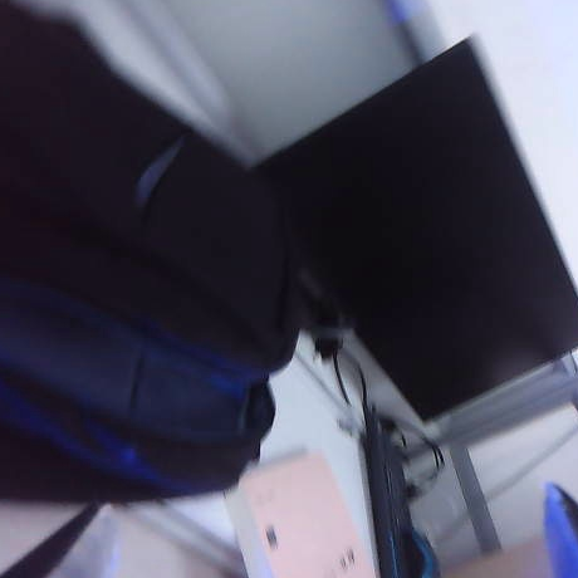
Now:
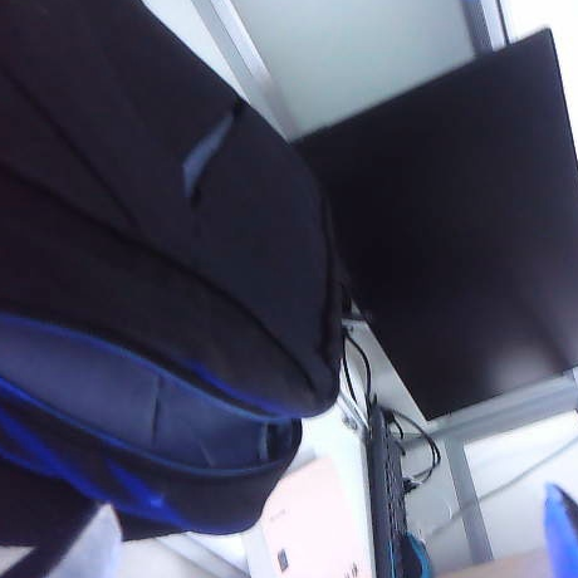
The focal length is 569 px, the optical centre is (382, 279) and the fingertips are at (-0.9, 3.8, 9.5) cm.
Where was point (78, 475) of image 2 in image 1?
[63, 433]
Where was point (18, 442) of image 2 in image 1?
[12, 406]
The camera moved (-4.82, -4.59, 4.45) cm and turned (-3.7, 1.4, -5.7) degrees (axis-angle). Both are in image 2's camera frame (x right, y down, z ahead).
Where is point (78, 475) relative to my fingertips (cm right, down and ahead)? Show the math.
In image 1: (63, 433)
Lens distortion: small
Corrected for the turn = (63, 433) rotated by (3.7, -1.4, 5.7) degrees = (37, 363)
Disparity in y = 363 - 475 = -112 px
Pixels from centre = 363 - 279 = 84 px
Depth = (focal length * move down - pixels from centre * move ahead) / disparity = (569 * (-4.59) - 84 * 4.45) / (-112) = (-2611.71 - 373.8) / (-112) = -2985.51 / (-112) = 26.7 cm
Right of the camera = (x - centre x) * depth / focal length = (78 - 382) * 26.7 / 569 = -14.3 cm
Down from the camera = (y - centre y) * depth / focal length = (475 - 279) * 26.7 / 569 = 9.2 cm
Offset = (right, down, depth) - fingertips = (-14.3, 9.2, 26.7) - (-0.9, 3.8, 9.5) = (-13.4, 5.4, 17.2) cm
Between the fingers? no
